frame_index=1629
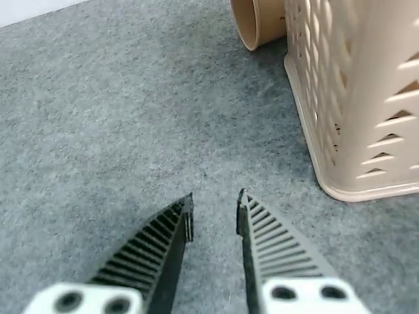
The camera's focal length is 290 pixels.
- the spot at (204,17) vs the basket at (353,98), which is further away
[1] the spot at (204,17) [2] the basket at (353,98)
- [1] the spot at (204,17)
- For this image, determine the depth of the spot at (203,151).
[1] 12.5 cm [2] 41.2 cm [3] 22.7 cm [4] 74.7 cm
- [3] 22.7 cm
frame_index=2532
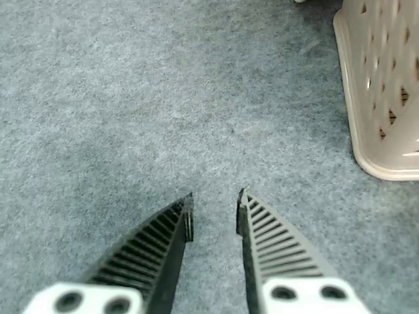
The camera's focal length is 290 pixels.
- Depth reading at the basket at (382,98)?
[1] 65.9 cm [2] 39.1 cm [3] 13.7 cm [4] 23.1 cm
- [3] 13.7 cm
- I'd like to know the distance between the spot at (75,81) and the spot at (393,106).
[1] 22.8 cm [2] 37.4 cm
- [1] 22.8 cm
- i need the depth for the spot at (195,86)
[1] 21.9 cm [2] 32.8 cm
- [1] 21.9 cm
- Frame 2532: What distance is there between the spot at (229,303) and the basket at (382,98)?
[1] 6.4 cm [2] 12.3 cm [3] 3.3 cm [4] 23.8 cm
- [2] 12.3 cm
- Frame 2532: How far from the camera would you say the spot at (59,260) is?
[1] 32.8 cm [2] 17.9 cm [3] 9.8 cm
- [2] 17.9 cm
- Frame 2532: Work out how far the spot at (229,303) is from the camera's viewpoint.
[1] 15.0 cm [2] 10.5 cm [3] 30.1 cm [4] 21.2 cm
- [1] 15.0 cm
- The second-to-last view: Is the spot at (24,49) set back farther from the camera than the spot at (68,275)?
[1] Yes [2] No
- [1] Yes
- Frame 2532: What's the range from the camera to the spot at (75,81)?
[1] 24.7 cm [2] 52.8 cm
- [1] 24.7 cm
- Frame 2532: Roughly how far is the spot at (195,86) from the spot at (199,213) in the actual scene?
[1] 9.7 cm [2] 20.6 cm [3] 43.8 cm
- [1] 9.7 cm
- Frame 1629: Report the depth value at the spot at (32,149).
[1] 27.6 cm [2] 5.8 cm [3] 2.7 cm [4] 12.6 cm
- [1] 27.6 cm
